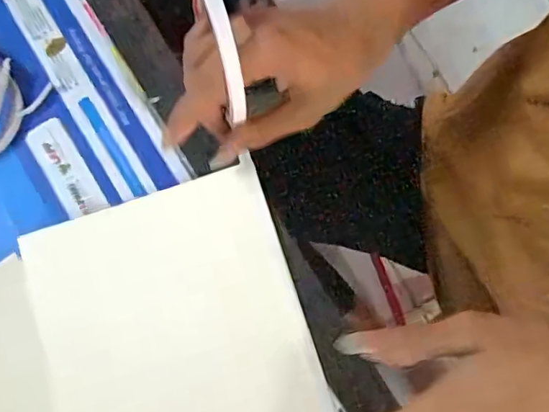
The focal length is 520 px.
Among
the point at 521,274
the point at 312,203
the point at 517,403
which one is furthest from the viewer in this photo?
the point at 312,203

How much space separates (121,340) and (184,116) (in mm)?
162

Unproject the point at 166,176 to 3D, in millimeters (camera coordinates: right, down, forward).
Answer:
(-72, -20, 352)

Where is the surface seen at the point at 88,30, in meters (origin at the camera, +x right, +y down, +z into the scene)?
(-0.135, -0.127, 0.384)

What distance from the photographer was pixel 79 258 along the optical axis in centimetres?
37.1

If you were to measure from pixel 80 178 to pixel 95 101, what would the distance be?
5.5cm

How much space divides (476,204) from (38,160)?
0.378 m

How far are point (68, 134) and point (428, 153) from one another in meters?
0.318

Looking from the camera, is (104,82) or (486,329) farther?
(104,82)

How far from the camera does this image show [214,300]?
375 mm

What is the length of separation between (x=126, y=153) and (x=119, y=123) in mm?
23

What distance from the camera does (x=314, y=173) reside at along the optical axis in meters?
0.577

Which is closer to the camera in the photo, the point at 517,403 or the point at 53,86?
the point at 517,403

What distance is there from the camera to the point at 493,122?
482 mm

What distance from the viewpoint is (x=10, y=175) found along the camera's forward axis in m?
0.363

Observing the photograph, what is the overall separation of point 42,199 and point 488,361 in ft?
0.963

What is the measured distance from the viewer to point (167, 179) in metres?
0.352

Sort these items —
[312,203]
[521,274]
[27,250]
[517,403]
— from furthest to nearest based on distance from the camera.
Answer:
[312,203], [521,274], [27,250], [517,403]

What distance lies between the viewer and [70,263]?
0.369m

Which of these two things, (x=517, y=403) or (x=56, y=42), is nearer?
(x=517, y=403)

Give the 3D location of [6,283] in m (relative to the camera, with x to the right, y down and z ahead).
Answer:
(-0.179, 0.052, 0.351)

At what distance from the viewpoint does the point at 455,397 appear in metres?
0.260

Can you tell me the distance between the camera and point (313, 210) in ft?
1.900
